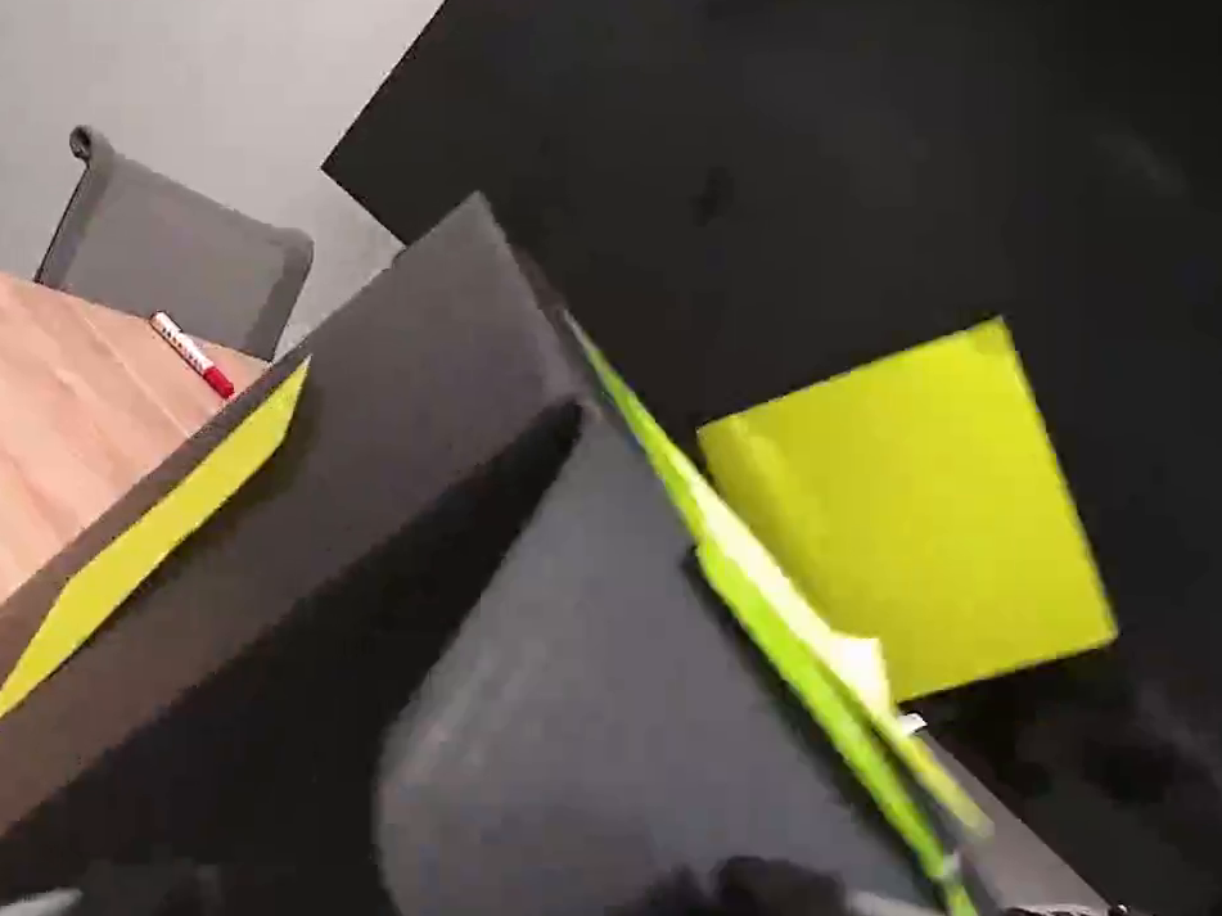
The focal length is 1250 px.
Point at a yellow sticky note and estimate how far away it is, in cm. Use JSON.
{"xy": [909, 490], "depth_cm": 28.1}
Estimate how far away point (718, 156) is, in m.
1.485
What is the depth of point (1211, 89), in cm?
123.6
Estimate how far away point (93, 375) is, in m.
1.112
